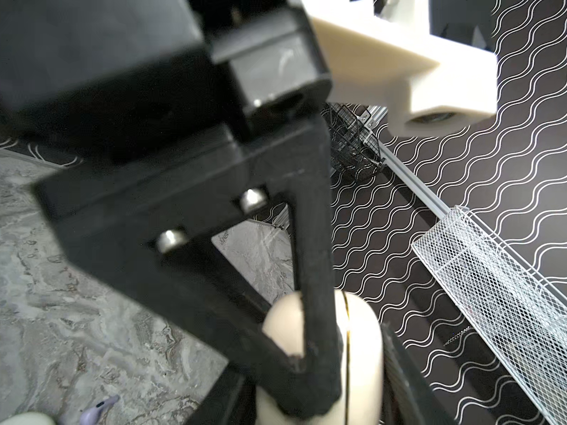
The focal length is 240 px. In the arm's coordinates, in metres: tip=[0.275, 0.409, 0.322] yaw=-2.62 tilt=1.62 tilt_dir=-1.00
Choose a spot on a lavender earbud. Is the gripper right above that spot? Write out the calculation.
Lavender earbud: at (98, 408)
Spot straight below the gripper: (314, 341)
Gap right in the image ≈ -0.038 m
Gap up in the image ≈ 0.088 m (measured parallel to the ground, though from here the point appears below the landing spot)
Image right, in the arm's axes = (cos(yaw), sin(yaw)) = (cos(-2.62), sin(-2.62)) = (-0.867, -0.498)
Image up, in the arm's axes = (-sin(yaw), cos(yaw)) = (0.498, -0.867)
Move = gap right × image right + gap up × image up = -0.038 × (-0.867, -0.498) + 0.088 × (0.498, -0.867) = (0.077, -0.057) m
Goal = tip + move = (0.275, 0.409) + (0.077, -0.057) = (0.352, 0.352) m
Distance to move = √(0.077² + (-0.057)²) = 0.096 m
Lined up (within 0.02 m)? 0.096 ≥ 0.02, so no
